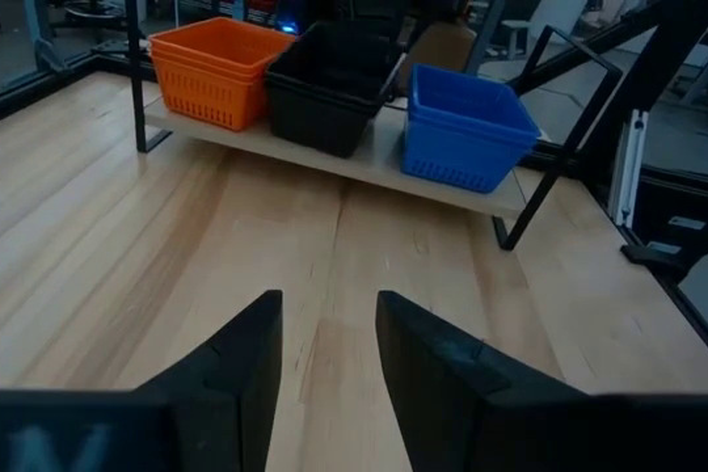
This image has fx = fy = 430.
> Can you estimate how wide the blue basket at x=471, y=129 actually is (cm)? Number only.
11.3
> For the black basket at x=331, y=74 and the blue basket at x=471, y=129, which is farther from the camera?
black basket
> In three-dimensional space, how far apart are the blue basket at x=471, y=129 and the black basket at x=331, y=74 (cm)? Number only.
24.0
